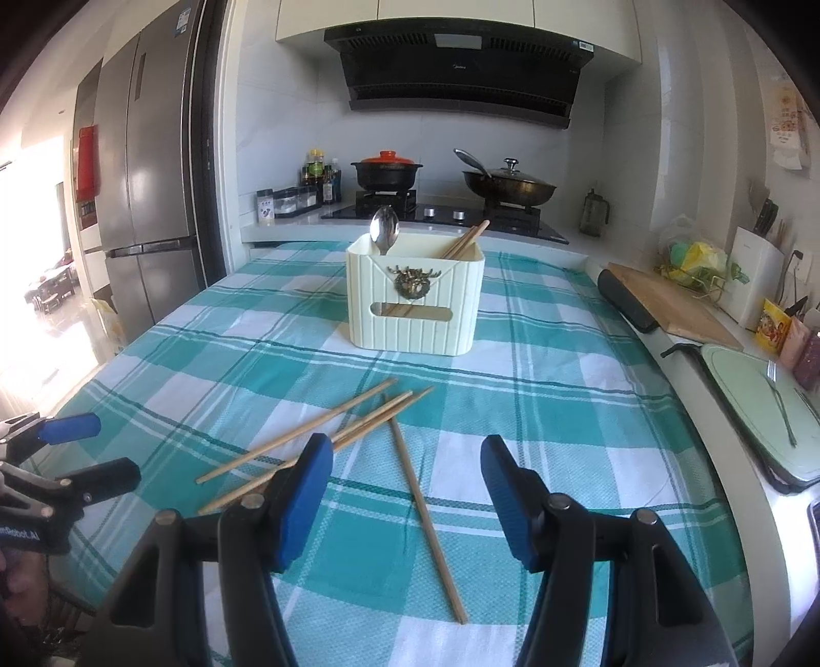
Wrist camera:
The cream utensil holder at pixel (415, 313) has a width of 15 centimetres.
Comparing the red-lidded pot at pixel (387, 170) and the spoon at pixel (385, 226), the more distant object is the red-lidded pot.
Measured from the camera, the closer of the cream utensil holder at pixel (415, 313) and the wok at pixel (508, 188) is the cream utensil holder.
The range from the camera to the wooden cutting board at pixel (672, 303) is 42 centimetres.
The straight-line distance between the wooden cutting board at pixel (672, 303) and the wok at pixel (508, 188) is 59 centimetres.
